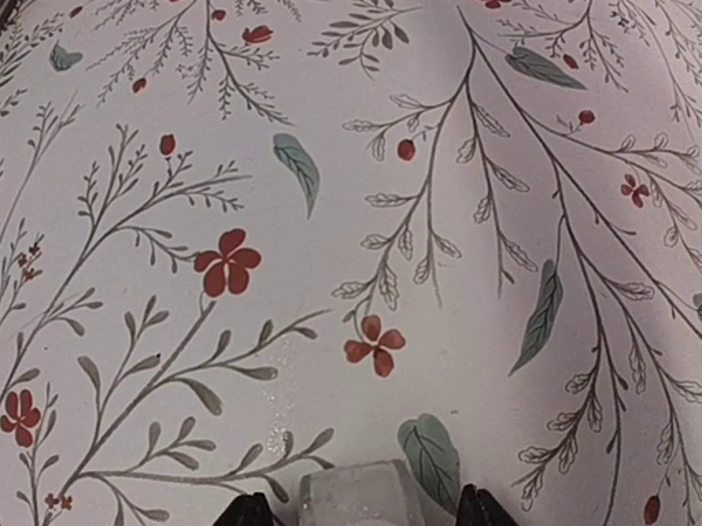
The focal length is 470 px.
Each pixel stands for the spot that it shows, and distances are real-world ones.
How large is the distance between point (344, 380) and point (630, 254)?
3.74 inches

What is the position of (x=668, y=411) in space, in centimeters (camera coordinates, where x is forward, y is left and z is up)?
(10.7, -9.0, -4.2)

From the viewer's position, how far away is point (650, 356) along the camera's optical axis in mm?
114

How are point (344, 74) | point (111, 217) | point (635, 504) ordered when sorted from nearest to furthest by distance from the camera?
1. point (635, 504)
2. point (111, 217)
3. point (344, 74)

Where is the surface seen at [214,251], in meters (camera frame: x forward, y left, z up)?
(0.127, 0.038, 0.003)

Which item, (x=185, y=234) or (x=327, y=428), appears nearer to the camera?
(x=327, y=428)

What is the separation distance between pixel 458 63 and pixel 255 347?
0.402 feet

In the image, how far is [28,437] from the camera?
0.338ft

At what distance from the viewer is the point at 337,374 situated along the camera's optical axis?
0.113 metres

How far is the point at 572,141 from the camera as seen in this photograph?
145mm

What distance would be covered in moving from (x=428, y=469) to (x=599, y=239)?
0.085 metres

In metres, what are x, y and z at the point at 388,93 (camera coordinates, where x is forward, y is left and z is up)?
(0.152, -0.013, 0.058)

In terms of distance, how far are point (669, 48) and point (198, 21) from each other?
0.715 ft

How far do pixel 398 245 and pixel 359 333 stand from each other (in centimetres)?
2.7

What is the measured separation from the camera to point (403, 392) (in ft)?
0.365

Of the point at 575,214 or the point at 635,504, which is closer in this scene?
the point at 635,504

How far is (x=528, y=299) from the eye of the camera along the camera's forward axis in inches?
4.78

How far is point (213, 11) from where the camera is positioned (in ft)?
0.570

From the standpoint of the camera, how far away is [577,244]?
0.421 ft

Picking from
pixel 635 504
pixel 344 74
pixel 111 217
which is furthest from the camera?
pixel 344 74

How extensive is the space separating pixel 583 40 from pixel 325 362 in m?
0.172

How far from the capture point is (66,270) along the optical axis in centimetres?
12.4
